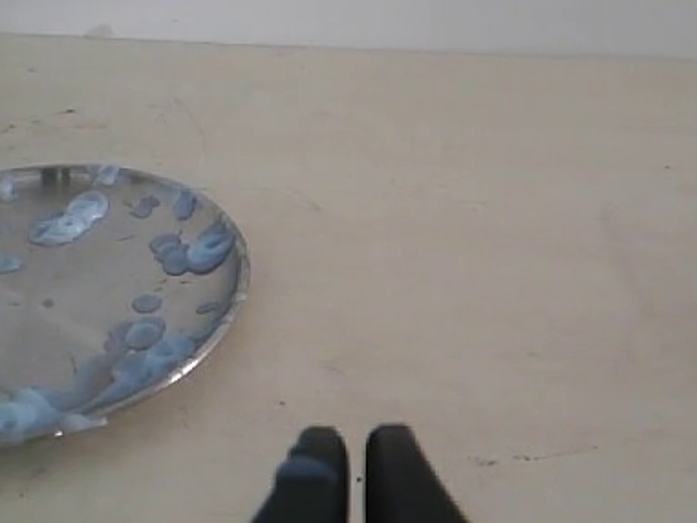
### Pixel x=308, y=522 or pixel x=103, y=119: which one is farther away from the camera?
Pixel x=103, y=119

### pixel x=42, y=8 or the plate seen at x=44, y=306 nearer to camera
The plate seen at x=44, y=306

### What is the depth value of pixel x=538, y=384 (centimeters)?
38.6 cm

### Kindly provide the distance between pixel x=48, y=127 and the plate seen at x=44, y=306. Measure in centimeters.
19.4 cm

### Kindly provide the distance between pixel x=103, y=119 and pixel x=308, y=522. Measure in centimeters.
53.3 cm

### Is pixel x=28, y=240 more in the foreground than pixel x=97, y=425?
No

### Guess how far pixel x=48, y=127 is from the lens. Measure in centimeters.
57.8 cm

### Give the 3D distance separating pixel x=97, y=425 and pixel x=538, y=384. Measure in centimeters.
18.1 cm

